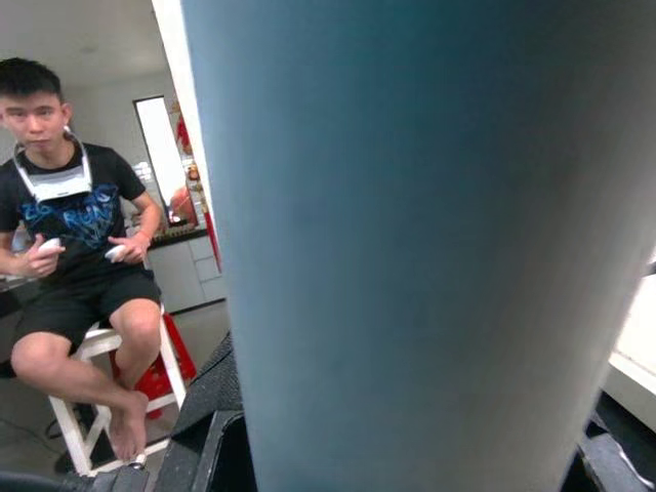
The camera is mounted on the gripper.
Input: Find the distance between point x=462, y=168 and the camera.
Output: I'd say 43 mm.
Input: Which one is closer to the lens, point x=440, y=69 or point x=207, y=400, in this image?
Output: Looks like point x=440, y=69.
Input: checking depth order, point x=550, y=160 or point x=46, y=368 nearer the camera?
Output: The closer one is point x=550, y=160.
